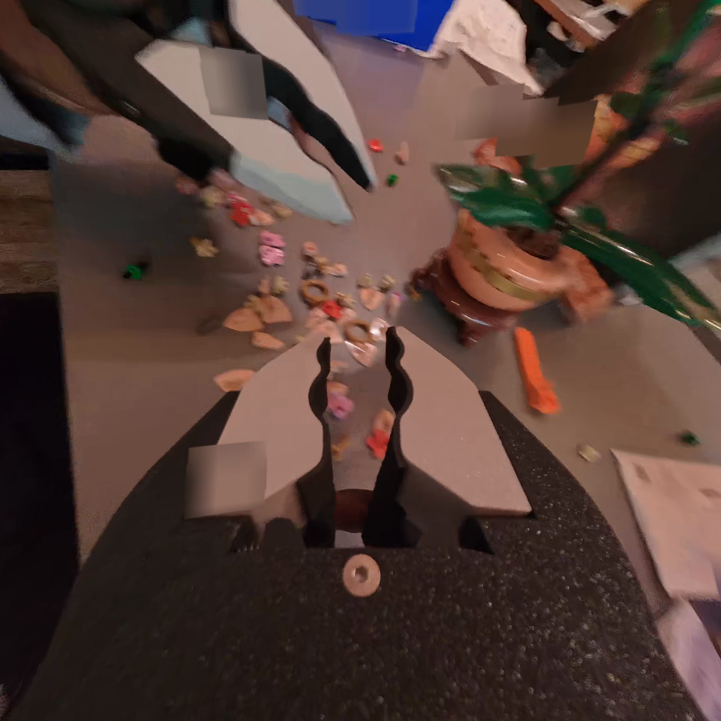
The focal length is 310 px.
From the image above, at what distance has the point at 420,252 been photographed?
0.265m

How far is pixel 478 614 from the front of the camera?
0.045 meters

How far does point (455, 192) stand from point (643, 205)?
199mm

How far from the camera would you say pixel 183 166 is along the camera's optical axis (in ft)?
0.507

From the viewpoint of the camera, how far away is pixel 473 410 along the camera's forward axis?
3.39 inches

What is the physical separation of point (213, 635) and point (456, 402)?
0.071 m

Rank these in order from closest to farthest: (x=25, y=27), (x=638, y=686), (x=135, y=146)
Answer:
(x=638, y=686) → (x=25, y=27) → (x=135, y=146)

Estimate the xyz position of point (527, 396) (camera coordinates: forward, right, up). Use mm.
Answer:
(229, 124, -27)

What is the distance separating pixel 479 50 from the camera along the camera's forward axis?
1.824 ft

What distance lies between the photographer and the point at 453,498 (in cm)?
6.4

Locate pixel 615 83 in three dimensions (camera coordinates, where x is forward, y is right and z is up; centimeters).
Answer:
(23.4, 19.4, 21.0)

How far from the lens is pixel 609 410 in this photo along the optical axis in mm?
253

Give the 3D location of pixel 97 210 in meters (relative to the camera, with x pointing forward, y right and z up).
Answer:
(0.185, -0.155, 0.088)

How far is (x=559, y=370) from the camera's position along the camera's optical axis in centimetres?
25.6

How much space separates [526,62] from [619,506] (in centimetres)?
265.6

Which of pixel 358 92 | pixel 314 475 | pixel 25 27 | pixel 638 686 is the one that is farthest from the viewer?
pixel 358 92

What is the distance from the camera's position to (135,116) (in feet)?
0.382

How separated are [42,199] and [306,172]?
4.227 ft

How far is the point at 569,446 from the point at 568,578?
0.678 ft

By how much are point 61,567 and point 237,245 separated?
23.6 cm

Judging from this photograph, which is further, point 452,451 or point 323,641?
point 452,451
